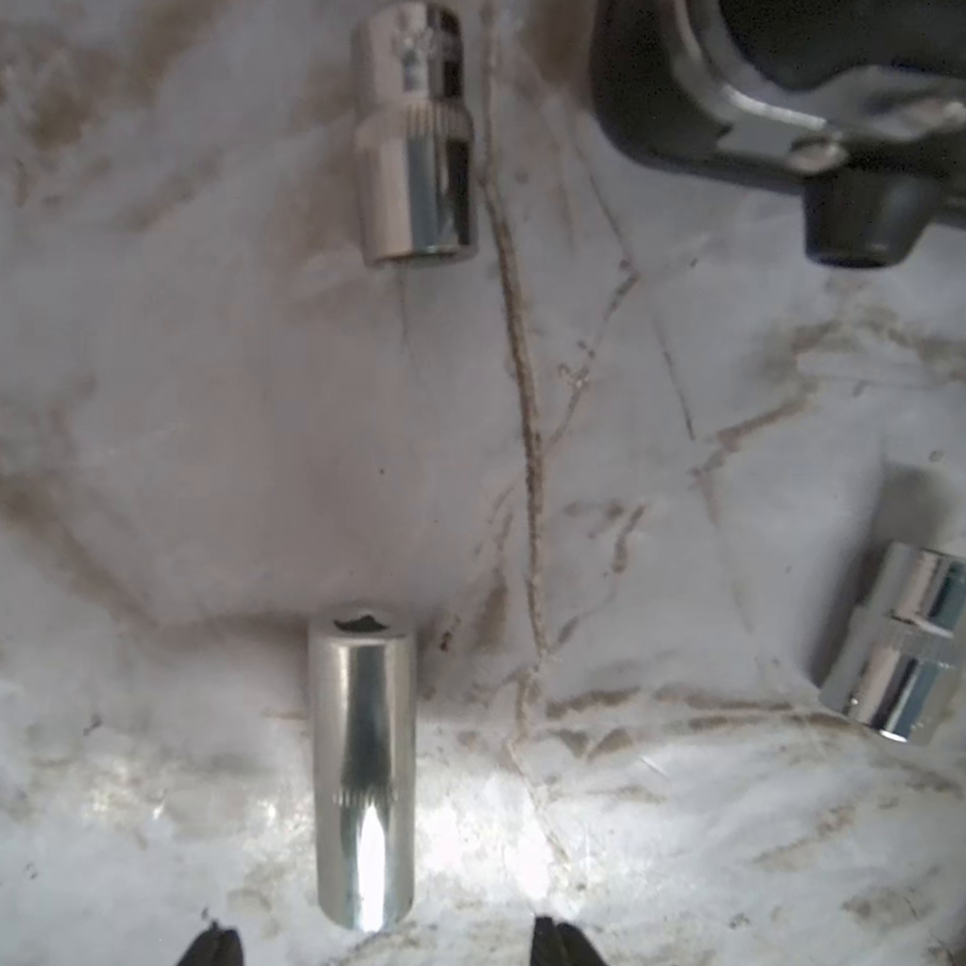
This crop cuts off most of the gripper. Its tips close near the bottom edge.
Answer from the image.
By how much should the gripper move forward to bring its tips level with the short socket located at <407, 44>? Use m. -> That'd be 0.04 meters.
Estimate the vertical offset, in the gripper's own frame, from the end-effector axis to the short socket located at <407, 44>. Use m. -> Move 0.10 meters up.
